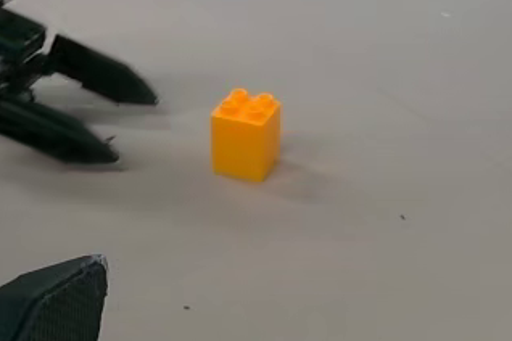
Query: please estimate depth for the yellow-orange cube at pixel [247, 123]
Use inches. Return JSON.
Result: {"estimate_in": 12.9}
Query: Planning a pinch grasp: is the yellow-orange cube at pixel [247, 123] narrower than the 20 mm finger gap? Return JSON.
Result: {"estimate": false}
